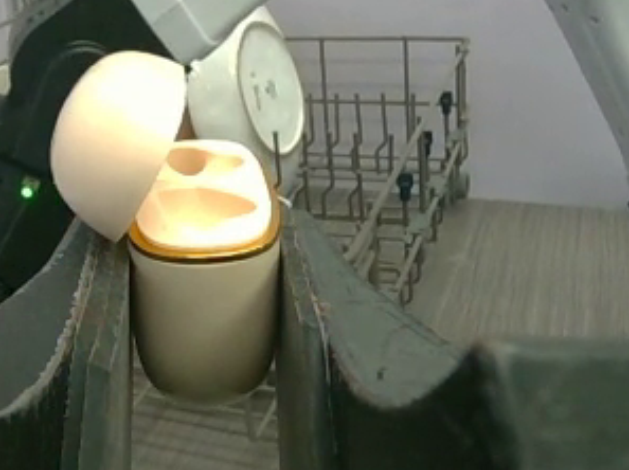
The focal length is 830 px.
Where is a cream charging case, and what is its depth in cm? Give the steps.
Pixel: (204, 299)
Opposite edges: (204, 140), (204, 401)
Size in the image = 401 - 140 = 261 px
True size ~ 3.8 cm
Distance = focal length * true size / size in the image = 830 * 3.8 / 261 = 12.1 cm
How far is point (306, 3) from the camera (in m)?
0.891
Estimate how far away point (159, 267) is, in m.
0.116
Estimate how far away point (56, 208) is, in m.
0.353
